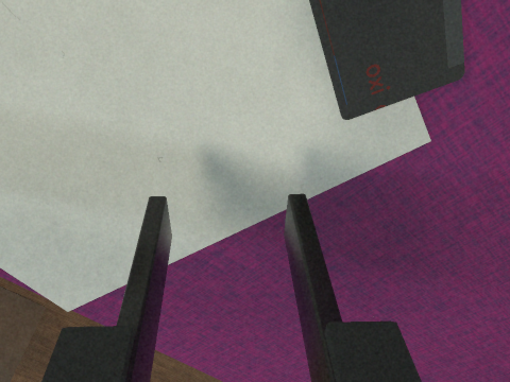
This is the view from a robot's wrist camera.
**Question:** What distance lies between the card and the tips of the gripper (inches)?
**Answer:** 3.9 inches.

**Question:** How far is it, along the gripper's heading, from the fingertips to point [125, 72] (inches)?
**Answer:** 2.3 inches.

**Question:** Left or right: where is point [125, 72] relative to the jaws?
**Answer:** Left.

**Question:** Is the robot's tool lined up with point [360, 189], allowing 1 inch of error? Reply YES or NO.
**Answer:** NO.

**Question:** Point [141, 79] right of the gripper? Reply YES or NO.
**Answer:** NO.

